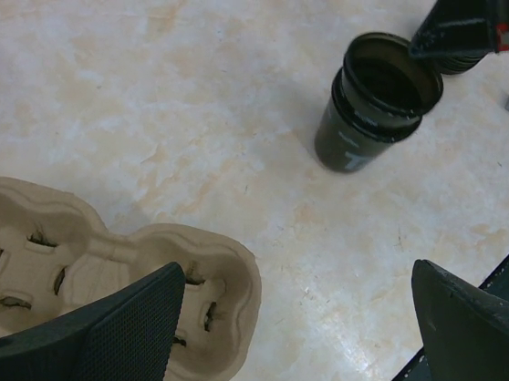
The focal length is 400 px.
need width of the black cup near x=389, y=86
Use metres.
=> Roughly 0.082 m.
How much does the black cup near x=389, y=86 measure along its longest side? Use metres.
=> Roughly 0.130 m.
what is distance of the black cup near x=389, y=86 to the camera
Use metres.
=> Roughly 0.371 m.
